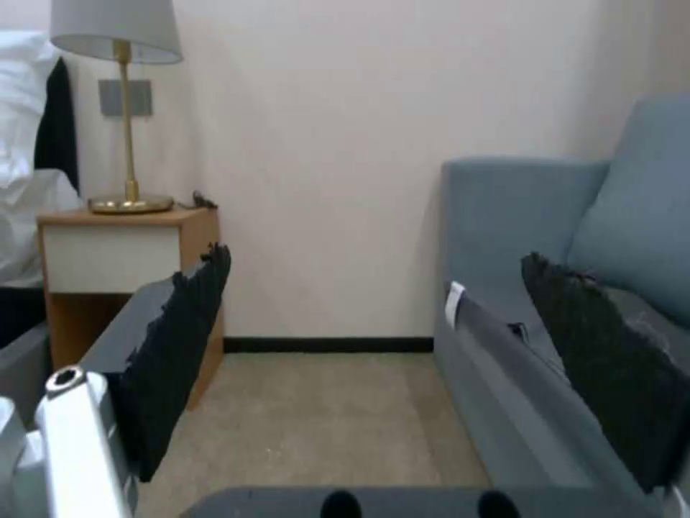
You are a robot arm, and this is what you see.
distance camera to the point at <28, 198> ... 3.3 feet
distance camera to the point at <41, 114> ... 3.6 feet
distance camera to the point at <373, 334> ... 4.5 feet
